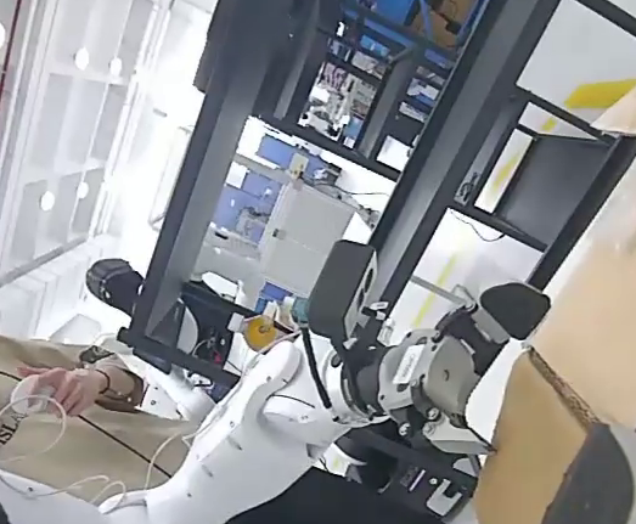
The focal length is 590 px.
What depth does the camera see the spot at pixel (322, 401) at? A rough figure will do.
52 cm or so.
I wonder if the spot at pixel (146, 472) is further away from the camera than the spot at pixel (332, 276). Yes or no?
yes
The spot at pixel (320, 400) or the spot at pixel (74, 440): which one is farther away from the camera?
I'd go with the spot at pixel (74, 440).
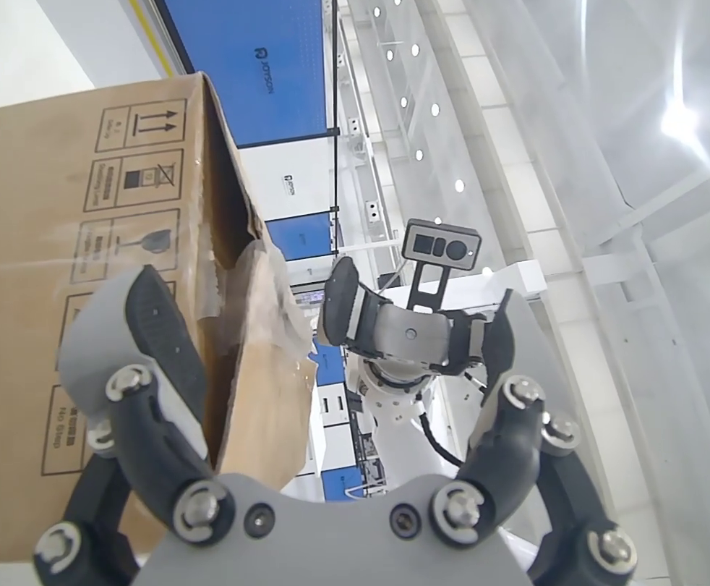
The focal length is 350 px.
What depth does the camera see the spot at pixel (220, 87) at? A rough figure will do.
229 cm or so.
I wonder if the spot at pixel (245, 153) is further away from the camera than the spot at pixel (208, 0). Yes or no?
yes
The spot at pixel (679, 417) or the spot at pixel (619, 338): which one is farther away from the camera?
I'd go with the spot at pixel (619, 338).
